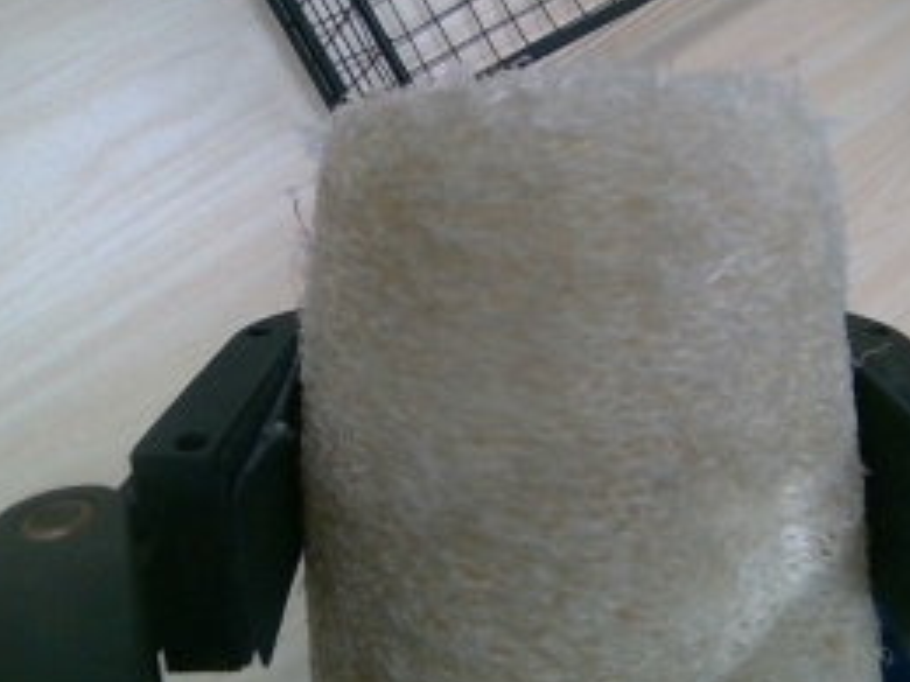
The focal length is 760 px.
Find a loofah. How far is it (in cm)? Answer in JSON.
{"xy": [582, 473], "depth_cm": 6.9}
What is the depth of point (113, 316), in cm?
23.3
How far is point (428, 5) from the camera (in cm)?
26.0
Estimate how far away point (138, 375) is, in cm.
23.7
